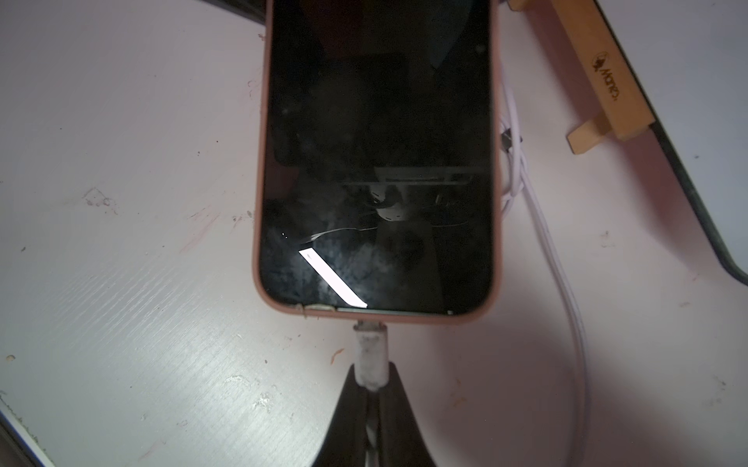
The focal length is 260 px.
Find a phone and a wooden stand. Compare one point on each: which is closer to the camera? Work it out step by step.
Phone: at (378, 216), depth ~ 7.8 cm
Wooden stand: at (627, 117), depth ~ 18.7 cm
Compare the depths: 7.8 < 18.7
Closer: phone
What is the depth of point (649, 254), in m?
0.226
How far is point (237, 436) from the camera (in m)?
0.162
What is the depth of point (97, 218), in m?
0.181
